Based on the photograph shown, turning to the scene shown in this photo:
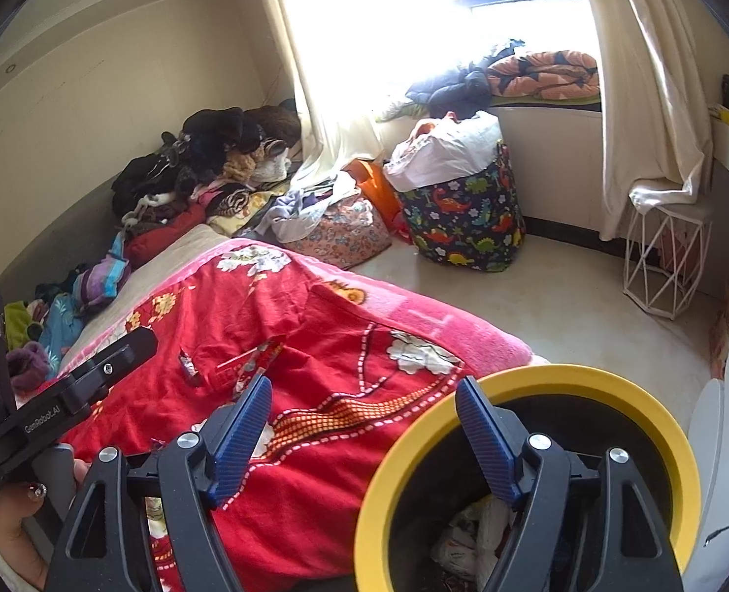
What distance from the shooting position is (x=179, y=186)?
142.9cm

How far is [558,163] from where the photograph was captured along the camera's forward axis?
1013 millimetres

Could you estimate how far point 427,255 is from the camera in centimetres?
136.7

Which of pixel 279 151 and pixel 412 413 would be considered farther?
pixel 279 151

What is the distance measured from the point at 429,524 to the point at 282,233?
141.3 centimetres

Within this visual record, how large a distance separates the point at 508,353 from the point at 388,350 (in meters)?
0.15

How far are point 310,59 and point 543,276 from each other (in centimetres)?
167.2

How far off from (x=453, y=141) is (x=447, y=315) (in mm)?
843

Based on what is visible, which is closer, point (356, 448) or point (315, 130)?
point (356, 448)

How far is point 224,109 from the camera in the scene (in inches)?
57.56

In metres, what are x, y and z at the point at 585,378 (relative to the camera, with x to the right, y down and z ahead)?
(0.193, 0.070, 0.204)

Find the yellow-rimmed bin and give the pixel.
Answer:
(681, 467)

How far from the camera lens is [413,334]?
32.3 centimetres

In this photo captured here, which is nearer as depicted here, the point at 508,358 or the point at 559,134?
the point at 508,358

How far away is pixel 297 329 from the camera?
37.2 cm

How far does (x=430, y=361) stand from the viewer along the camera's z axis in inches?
11.58

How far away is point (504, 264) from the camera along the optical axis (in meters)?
1.18

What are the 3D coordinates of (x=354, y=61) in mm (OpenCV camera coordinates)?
(-59, -1455, 1452)
